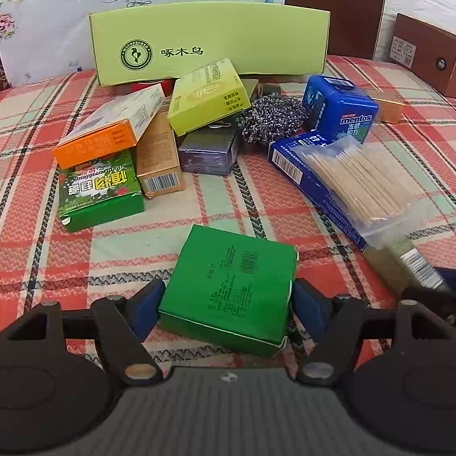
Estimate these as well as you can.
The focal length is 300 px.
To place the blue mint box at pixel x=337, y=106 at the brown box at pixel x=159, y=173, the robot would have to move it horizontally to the left in the image.
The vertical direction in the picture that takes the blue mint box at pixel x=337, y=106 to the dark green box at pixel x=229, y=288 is down.
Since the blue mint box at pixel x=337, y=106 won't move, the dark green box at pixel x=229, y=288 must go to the right in the image to meet it.
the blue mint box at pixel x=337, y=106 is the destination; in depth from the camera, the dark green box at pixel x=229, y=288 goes farther
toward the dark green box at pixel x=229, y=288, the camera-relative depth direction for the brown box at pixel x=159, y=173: closer
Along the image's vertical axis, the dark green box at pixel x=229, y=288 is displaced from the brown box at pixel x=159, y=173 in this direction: down.
